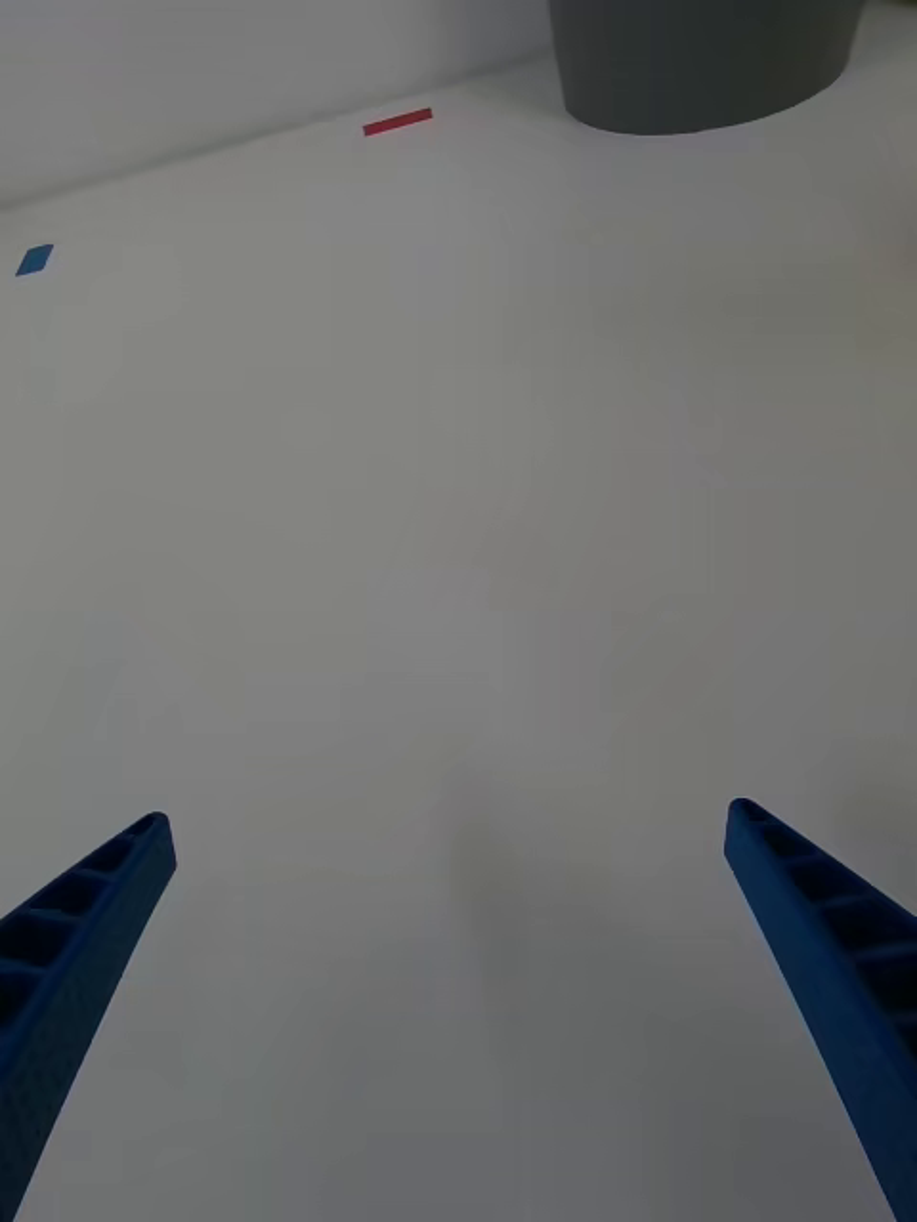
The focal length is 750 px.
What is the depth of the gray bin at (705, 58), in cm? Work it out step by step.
Physical span ≈ 14.8 cm
Edges: (558, 67), (843, 67)
Span in the image = 843 − 558 = 285 px
Distance from the camera = focal length × physical span / span in the image = 750 × 14.8 / 285 = 38.9 cm
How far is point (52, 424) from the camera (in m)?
0.337
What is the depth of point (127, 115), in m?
0.487
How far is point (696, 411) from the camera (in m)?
0.259
